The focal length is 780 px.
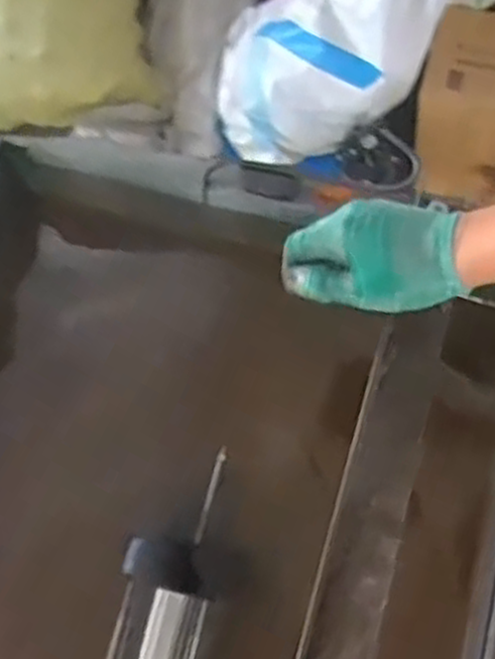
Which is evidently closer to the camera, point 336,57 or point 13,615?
point 13,615

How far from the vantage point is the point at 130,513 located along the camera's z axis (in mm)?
809

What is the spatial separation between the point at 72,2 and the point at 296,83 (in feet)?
1.768

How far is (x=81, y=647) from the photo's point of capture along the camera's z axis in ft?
2.577

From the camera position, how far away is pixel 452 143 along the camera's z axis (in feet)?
4.536

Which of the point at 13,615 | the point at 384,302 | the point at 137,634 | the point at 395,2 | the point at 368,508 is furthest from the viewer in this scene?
the point at 395,2

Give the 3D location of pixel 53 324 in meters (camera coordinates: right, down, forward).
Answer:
(-0.199, -0.008, 0.824)

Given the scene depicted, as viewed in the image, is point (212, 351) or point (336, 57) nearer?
point (212, 351)

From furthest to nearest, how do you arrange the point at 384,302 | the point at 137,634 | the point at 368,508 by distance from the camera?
the point at 137,634
the point at 368,508
the point at 384,302

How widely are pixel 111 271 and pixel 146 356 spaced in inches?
3.78

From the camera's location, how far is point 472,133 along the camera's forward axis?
135.5 centimetres

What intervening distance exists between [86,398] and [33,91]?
90.7 cm

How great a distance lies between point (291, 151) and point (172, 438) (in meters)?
0.768

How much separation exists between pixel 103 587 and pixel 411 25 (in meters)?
0.946

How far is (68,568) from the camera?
804 mm

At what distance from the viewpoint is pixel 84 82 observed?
153.9cm

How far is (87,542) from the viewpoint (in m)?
0.807

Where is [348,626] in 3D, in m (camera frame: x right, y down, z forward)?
(0.071, 0.204, 0.577)

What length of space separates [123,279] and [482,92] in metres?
0.817

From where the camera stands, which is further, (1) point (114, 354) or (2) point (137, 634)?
(1) point (114, 354)

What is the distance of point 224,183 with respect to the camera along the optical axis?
725mm

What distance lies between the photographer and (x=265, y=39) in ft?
4.417

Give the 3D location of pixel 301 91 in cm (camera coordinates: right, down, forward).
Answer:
(9.5, -41.7, 132.0)
